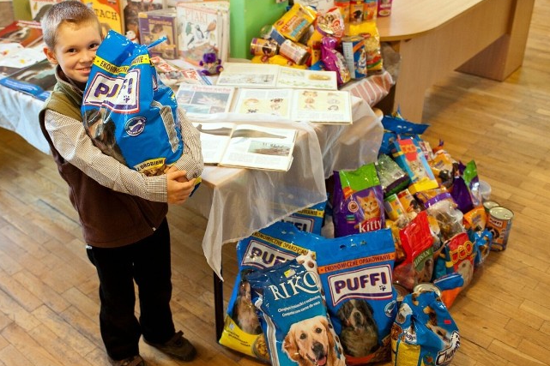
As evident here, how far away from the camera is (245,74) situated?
95.8 inches

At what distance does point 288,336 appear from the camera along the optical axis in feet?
6.29

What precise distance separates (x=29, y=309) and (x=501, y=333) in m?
1.69

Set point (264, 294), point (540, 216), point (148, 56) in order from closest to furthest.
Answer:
point (148, 56), point (264, 294), point (540, 216)

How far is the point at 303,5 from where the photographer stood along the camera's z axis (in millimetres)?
2672

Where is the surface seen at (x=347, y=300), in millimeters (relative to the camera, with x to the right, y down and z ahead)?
(229, 370, 2047)

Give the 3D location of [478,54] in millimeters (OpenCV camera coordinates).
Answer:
(1363, -864, 4377)

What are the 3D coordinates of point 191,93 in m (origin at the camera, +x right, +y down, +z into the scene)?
(-0.29, -0.31, 2.26)

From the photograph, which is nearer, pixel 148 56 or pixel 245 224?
pixel 148 56

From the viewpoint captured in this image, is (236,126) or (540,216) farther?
(540,216)

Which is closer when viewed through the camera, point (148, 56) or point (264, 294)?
point (148, 56)

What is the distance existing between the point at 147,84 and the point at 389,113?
1736mm

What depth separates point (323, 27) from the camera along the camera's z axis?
257 centimetres

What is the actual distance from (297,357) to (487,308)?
86 cm

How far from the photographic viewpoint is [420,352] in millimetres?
1958

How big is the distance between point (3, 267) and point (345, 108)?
1.49 metres

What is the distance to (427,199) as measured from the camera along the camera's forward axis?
2.55 m

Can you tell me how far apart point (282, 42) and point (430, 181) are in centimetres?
81

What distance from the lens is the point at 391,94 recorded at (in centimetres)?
298

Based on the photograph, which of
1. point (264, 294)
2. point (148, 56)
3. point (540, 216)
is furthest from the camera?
point (540, 216)

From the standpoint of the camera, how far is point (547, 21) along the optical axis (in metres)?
5.34

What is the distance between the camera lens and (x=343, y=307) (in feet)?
6.73

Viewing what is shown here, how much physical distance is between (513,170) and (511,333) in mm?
1193
